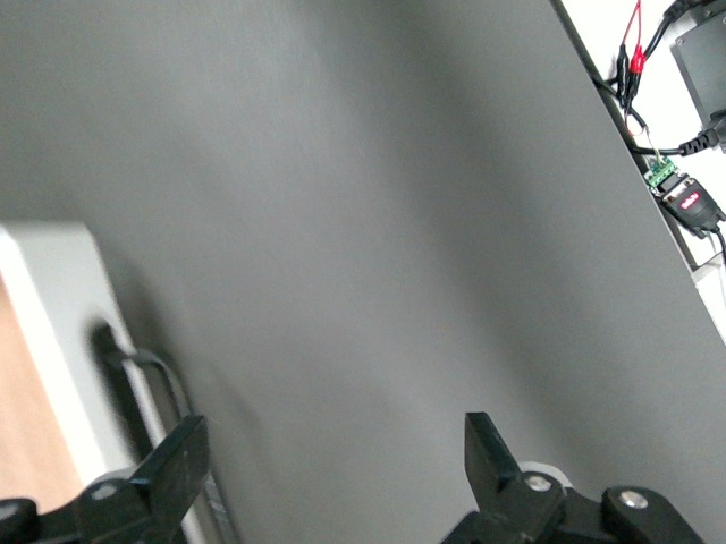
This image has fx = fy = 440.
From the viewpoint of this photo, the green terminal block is 43.7 cm away.
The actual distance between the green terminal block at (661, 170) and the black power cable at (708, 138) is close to 5.6 cm.
